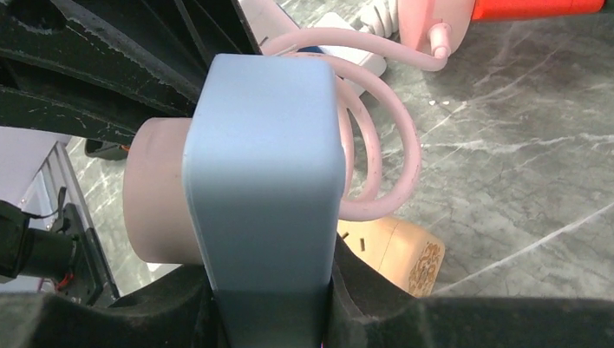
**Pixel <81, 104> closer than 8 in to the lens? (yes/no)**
yes

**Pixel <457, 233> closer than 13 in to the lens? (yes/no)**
yes

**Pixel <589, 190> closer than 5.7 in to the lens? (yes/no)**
no

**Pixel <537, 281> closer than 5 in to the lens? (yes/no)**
no

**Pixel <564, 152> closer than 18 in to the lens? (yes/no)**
yes

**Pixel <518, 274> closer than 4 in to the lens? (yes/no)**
no

